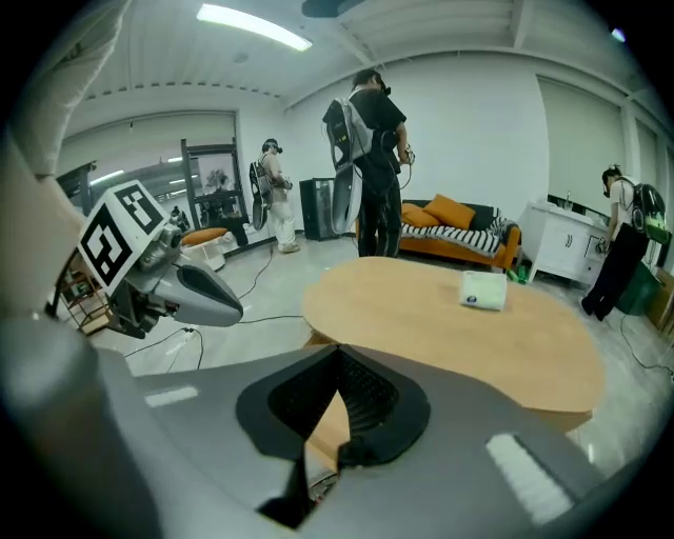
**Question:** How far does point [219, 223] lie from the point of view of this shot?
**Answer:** The depth is 231.1 cm.

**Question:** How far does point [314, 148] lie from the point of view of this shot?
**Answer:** The depth is 244.1 cm.

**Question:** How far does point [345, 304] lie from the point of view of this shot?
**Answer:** The depth is 44.6 cm.

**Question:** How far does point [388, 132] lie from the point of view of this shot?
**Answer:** The depth is 71.9 cm.

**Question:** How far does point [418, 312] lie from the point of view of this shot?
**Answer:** The depth is 38.5 cm.

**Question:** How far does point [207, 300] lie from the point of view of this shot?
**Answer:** The depth is 13.2 cm.

